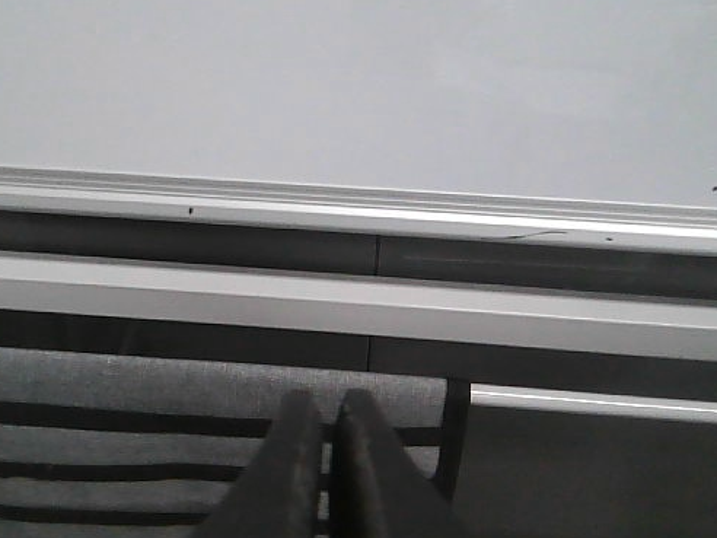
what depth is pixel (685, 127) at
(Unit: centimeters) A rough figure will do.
26 centimeters.
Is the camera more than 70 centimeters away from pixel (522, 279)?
Nope.
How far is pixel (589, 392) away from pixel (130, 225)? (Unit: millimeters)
226 millimeters.
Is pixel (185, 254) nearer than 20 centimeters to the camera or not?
Nope.
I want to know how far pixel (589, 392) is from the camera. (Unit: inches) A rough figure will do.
14 inches.
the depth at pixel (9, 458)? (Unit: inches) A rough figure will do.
15 inches.
